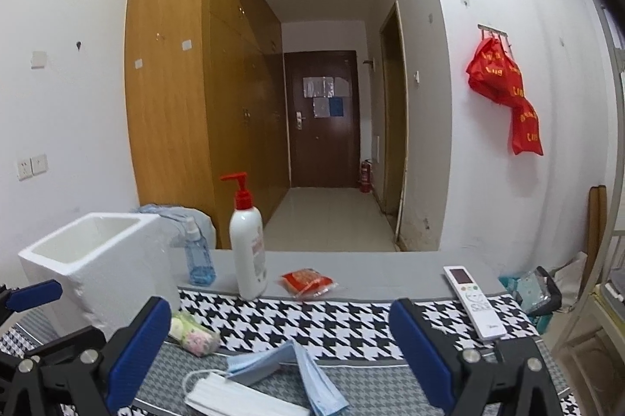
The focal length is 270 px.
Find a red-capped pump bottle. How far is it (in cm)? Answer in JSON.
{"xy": [246, 230], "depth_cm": 38.0}
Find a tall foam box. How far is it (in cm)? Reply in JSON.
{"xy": [109, 261], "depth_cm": 25.6}
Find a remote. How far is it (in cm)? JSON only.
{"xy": [489, 326], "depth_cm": 26.7}
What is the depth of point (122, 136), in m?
1.405
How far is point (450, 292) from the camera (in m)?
0.378
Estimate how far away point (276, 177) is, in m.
3.094
